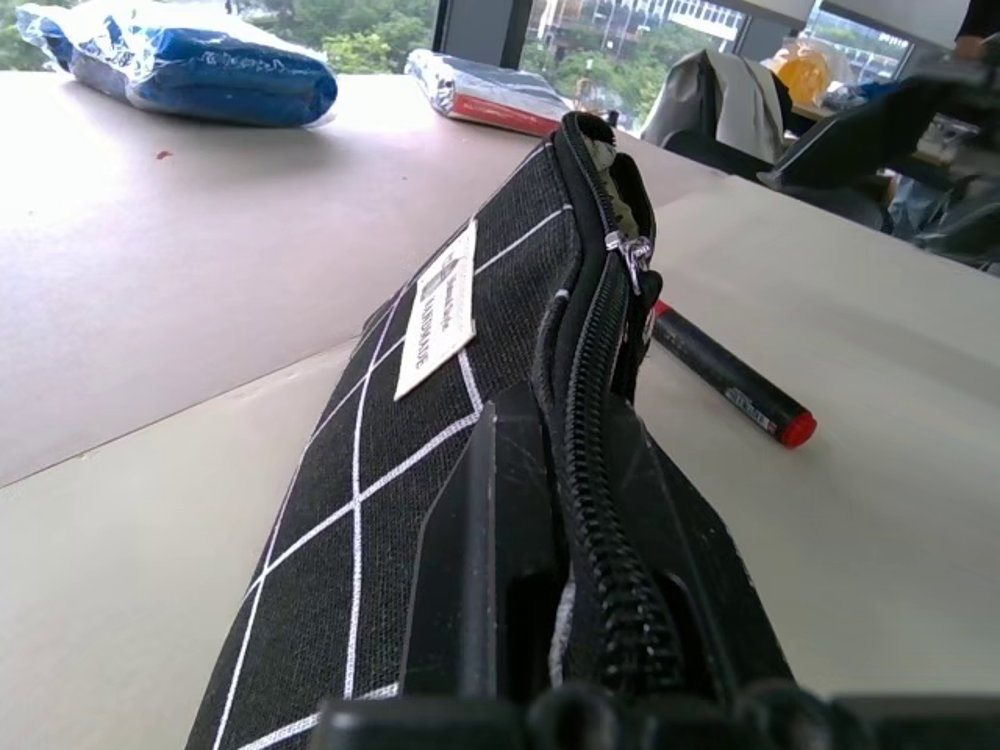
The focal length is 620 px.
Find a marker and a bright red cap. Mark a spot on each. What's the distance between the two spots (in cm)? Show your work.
Marker: pixel (775, 413), depth ≈ 26.2 cm
Bright red cap: pixel (800, 430), depth ≈ 25.9 cm
Offset in the image plane ≈ 1.2 cm
Depth offset = 26.2 - 25.9 = 0.3 cm
Total distance = sqrt(offset in the image plane^2 + depth offset^2) = sqrt(1.2^2 + 0.3^2) = 1.2 cm
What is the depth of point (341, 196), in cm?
37.9
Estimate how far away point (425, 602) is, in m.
0.062
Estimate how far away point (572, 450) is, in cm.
7.2
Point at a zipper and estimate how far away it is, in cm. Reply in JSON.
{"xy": [641, 644], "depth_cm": 5.7}
